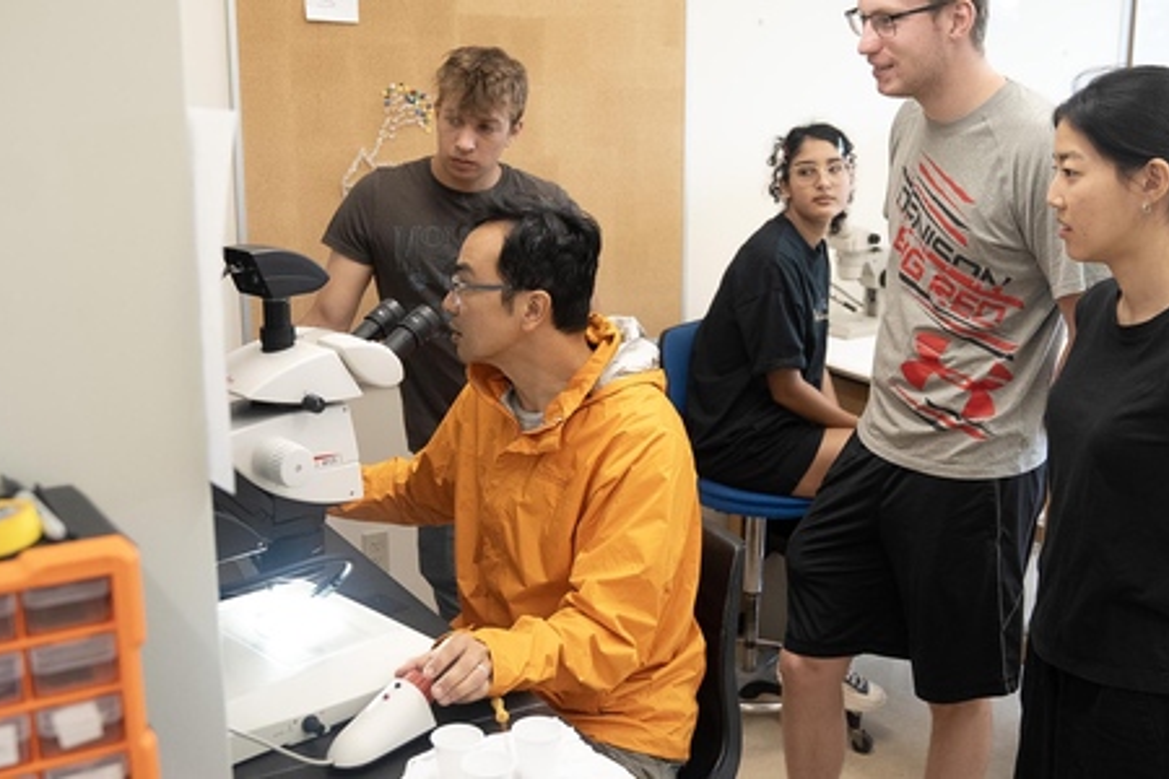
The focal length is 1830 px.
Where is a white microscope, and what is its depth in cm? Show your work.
Position in the image: (287, 505)
Edges: (287, 743), (307, 260)
Apparent size = sqrt((307 - 287)^2 + (743 - 260)^2) = 483 px
True size: about 55.6 cm
Depth = focal length * true size / apparent size = 1830 * 55.6 / 483 = 210.7 cm
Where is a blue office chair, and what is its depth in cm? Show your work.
Position in the image: (754, 544)
Edges: (676, 325), (858, 751)
Apparent size = sqrt((858 - 676)^2 + (751 - 325)^2) = 463 px
True size: about 97.2 cm
Depth = focal length * true size / apparent size = 1830 * 97.2 / 463 = 384.2 cm
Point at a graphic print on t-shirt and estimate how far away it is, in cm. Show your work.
Position in the image: (949, 307)
Edges: (928, 157), (967, 434)
Apparent size = sqrt((967 - 928)^2 + (434 - 157)^2) = 280 px
True size: about 43.1 cm
Depth = focal length * true size / apparent size = 1830 * 43.1 / 280 = 281.7 cm
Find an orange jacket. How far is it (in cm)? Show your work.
Position in the image: (572, 541)
Edges: (494, 370), (650, 754)
Apparent size = sqrt((650 - 494)^2 + (754 - 370)^2) = 414 px
True size: about 54.7 cm
Depth = focal length * true size / apparent size = 1830 * 54.7 / 414 = 241.8 cm
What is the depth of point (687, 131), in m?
4.237
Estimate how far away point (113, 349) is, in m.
1.595
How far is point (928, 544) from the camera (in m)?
2.836
